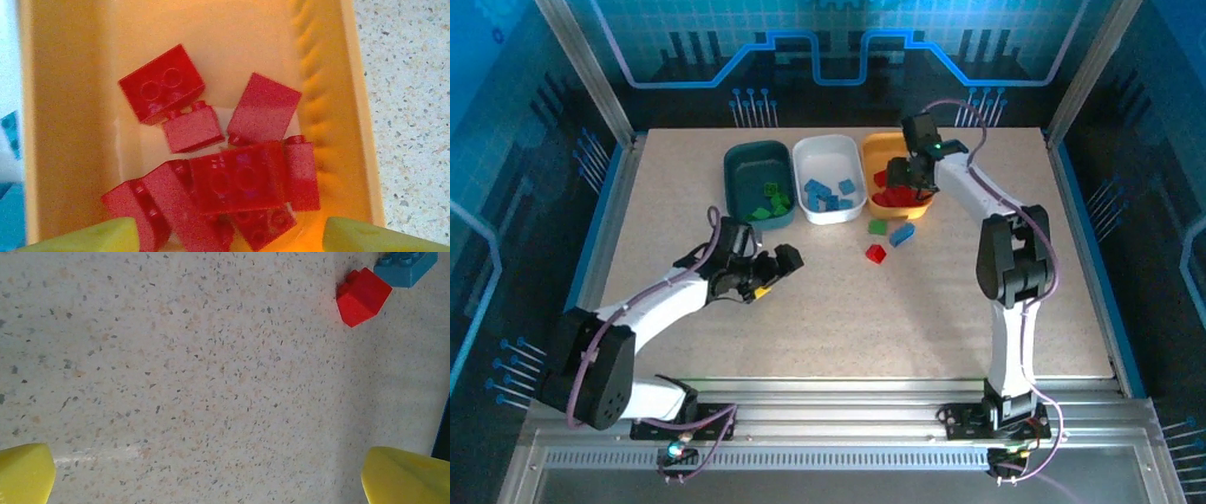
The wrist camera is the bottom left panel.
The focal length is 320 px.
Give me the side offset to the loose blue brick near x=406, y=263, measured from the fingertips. 17.1 centimetres to the right
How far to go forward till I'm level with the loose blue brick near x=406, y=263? 20.7 centimetres
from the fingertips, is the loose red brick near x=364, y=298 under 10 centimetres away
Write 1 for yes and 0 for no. 0
